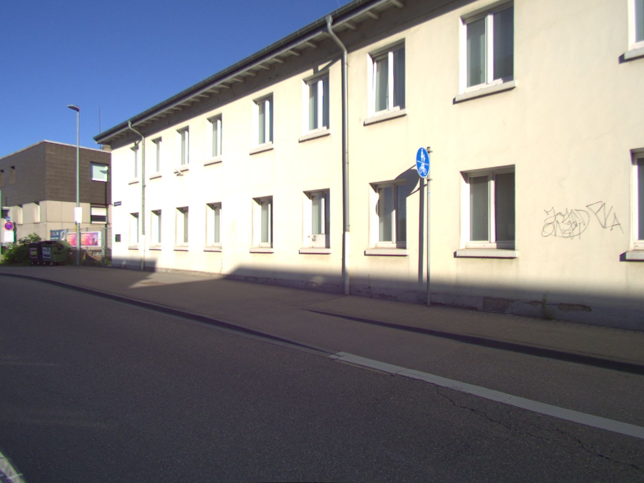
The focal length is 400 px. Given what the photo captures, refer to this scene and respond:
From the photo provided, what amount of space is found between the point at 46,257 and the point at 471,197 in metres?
23.3

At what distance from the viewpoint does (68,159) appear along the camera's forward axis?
25.6 m

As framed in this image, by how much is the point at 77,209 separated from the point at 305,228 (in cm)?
2192

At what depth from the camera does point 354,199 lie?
9800mm

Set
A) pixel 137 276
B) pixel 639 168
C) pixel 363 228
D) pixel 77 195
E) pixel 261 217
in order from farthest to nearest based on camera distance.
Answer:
pixel 77 195 → pixel 137 276 → pixel 261 217 → pixel 363 228 → pixel 639 168

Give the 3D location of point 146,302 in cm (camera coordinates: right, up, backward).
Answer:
(-411, -138, -920)

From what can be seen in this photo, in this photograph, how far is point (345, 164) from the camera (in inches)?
392

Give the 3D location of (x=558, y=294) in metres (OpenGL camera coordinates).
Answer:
(3.99, -0.87, -7.03)

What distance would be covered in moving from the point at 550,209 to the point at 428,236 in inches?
89.1

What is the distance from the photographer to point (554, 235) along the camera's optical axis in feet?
23.2

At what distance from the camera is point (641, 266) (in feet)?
20.7

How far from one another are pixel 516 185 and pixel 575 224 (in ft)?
4.36

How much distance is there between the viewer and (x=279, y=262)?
38.0 feet

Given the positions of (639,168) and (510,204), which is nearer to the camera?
(639,168)

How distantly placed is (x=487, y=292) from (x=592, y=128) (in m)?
3.16

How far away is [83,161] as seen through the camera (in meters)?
26.4

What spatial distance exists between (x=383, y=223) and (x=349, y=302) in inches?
83.7

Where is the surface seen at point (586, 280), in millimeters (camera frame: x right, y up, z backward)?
(4287, -617, -6752)

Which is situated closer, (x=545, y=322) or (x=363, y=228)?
(x=545, y=322)

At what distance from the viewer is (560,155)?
23.0 ft

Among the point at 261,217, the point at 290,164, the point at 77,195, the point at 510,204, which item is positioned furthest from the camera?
the point at 77,195

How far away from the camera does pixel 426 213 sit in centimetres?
860
